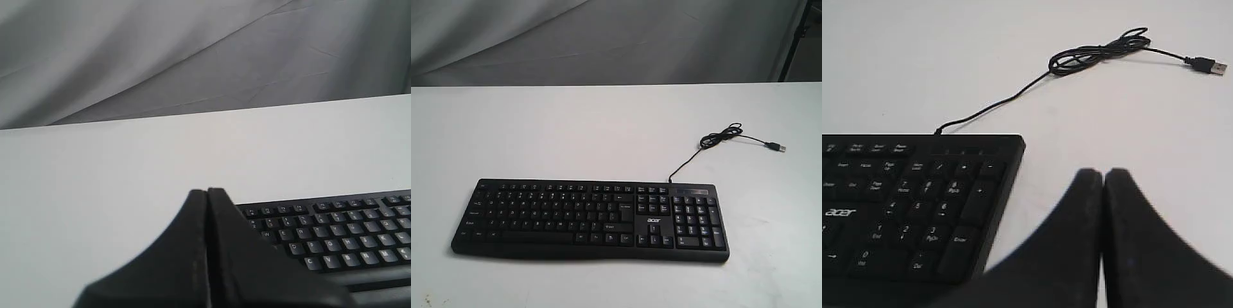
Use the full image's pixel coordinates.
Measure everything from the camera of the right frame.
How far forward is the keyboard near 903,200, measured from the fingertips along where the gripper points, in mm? Approx. 180 millimeters.
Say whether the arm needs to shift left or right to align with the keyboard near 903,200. Left.
